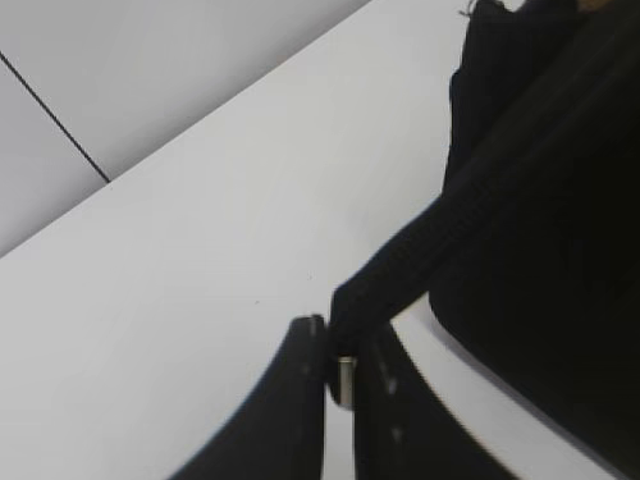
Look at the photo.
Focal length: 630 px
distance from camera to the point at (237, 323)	35.9 centimeters
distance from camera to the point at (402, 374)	9.7 centimeters
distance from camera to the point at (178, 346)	35.7 centimeters
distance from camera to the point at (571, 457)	27.1 centimeters
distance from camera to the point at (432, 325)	32.8 centimeters
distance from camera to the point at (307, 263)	38.0 centimeters
